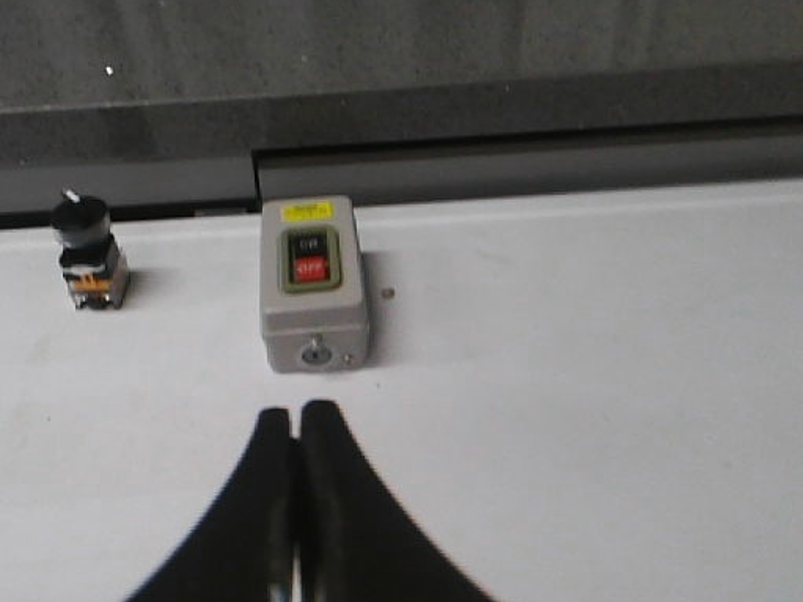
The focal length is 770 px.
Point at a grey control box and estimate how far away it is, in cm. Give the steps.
Position in the image: (313, 301)
Edges: (261, 289), (363, 280)
Span in the image = sqrt((363 - 261)^2 + (289 - 280)^2) = 102 px
True span: about 5.5 cm
Depth = focal length * true span / span in the image = 770 * 5.5 / 102 = 41.5 cm
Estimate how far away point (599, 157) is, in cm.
53.5
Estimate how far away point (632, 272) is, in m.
0.48
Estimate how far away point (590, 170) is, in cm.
54.1
